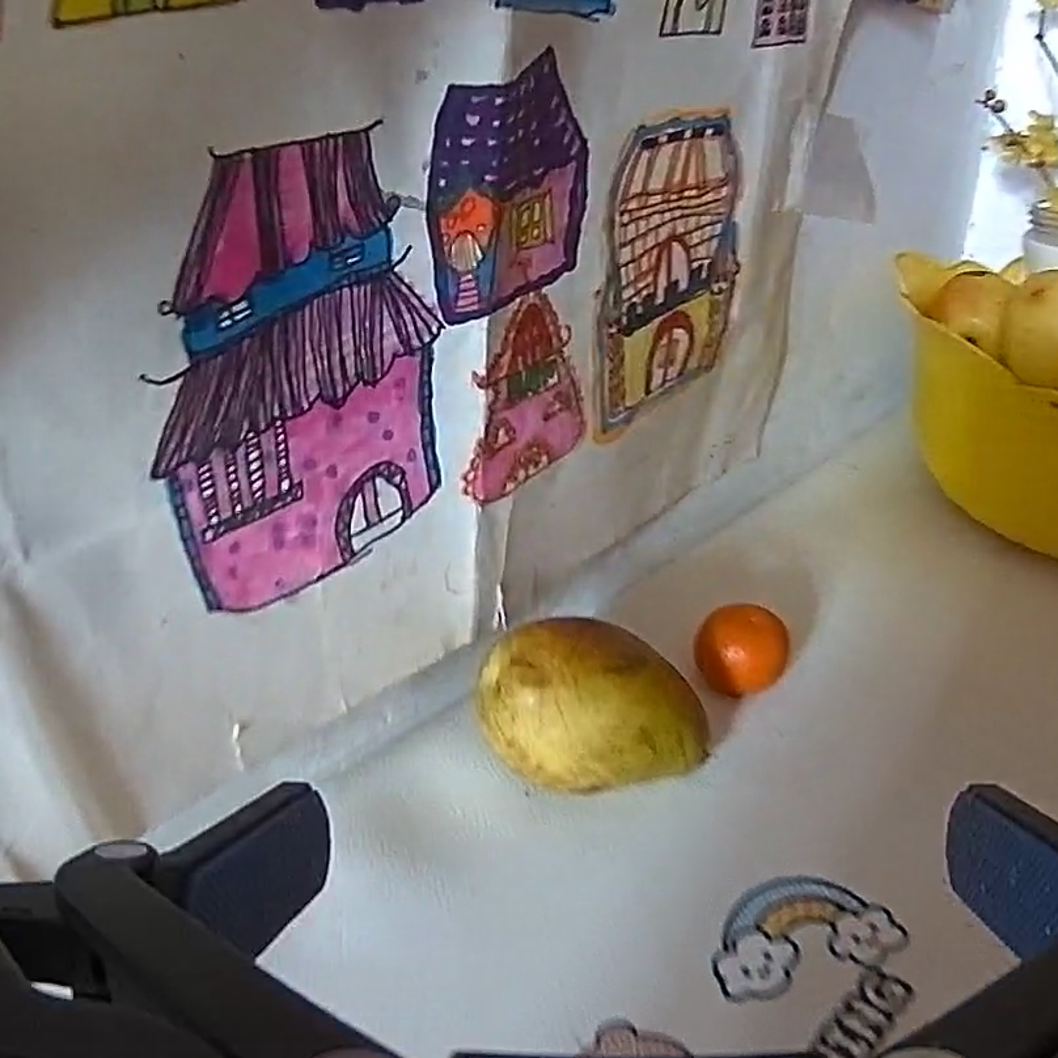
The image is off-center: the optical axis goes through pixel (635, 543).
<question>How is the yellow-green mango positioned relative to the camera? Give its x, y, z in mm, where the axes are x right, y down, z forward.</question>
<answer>[-13, 40, 262]</answer>
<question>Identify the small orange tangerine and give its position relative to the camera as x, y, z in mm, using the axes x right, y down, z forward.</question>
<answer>[35, 30, 323]</answer>
